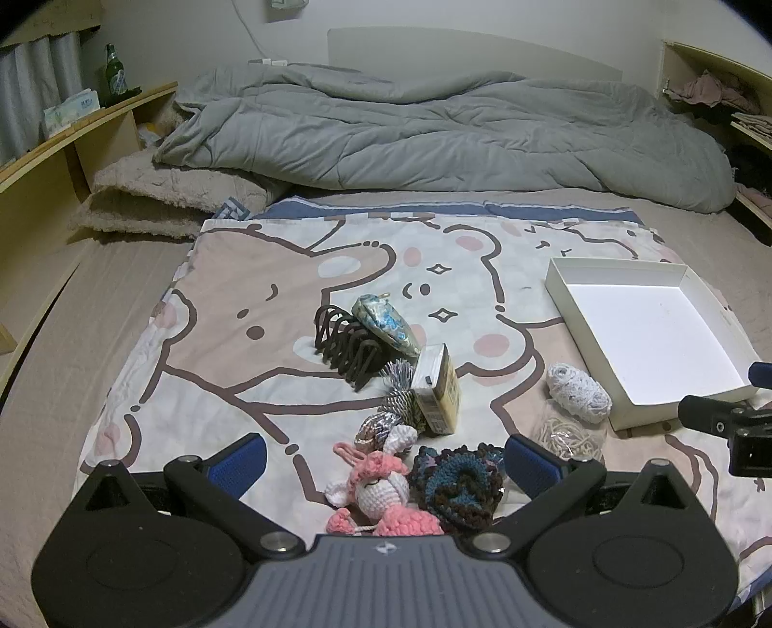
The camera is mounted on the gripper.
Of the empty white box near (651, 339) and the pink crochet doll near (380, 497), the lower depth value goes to the pink crochet doll.
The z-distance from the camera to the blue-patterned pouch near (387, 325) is 36 cm.
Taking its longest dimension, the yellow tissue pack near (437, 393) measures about 9 cm.
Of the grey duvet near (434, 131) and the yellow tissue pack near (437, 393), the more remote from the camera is the grey duvet.
